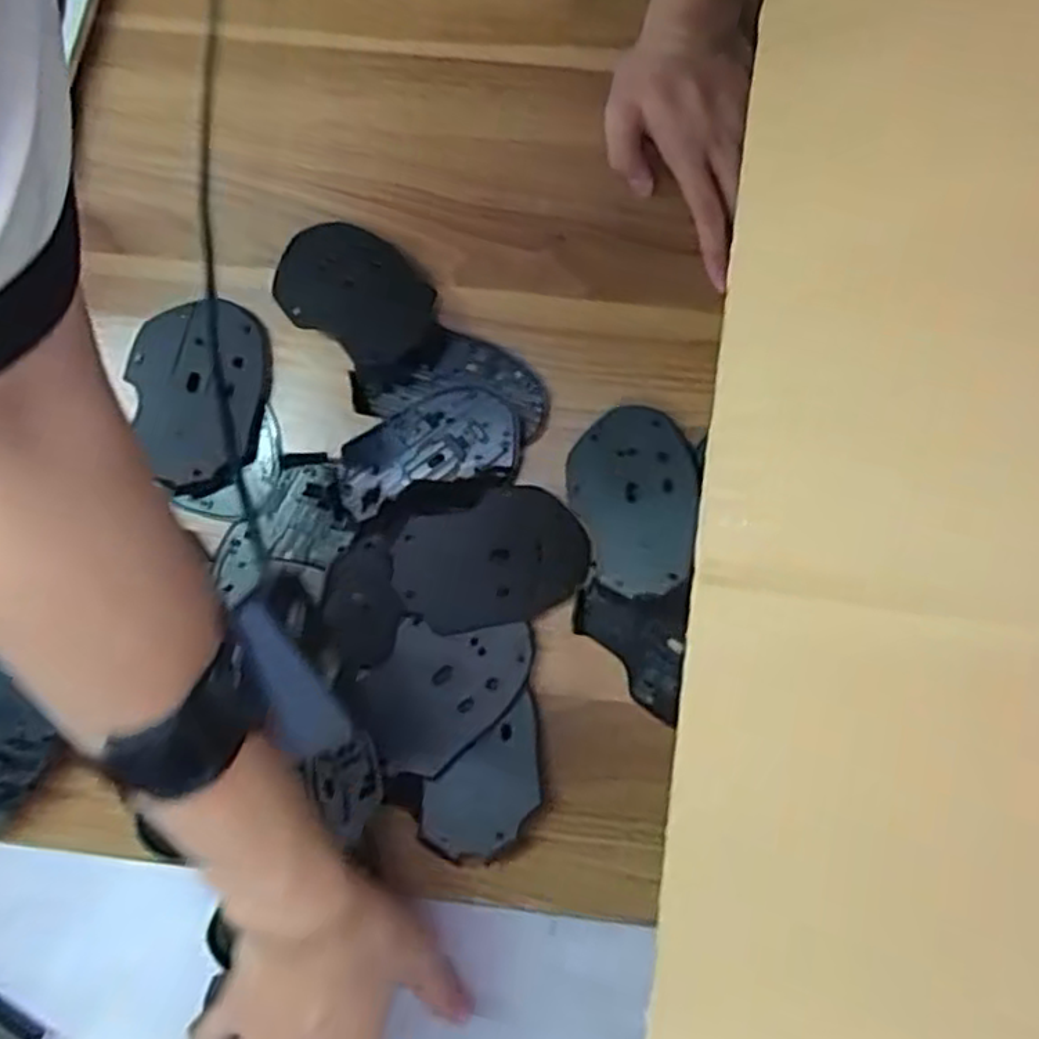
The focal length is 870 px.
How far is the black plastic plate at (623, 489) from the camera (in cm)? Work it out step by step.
Endpoints: (632, 403), (632, 599)
Real size ~ 11.3 cm
Apparent size = 599 - 403 = 196 px
Distance from the camera = focal length * real size / apparent size = 870 * 11.3 / 196 = 50.2 cm
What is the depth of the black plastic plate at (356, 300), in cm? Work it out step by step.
Endpoints: (288, 243), (430, 352)
Real size ~ 10.9 cm
Apparent size = sqrt((430 - 288)**2 + (352 - 243)**2) = 179 px
Distance from the camera = focal length * real size / apparent size = 870 * 10.9 / 179 = 53.0 cm
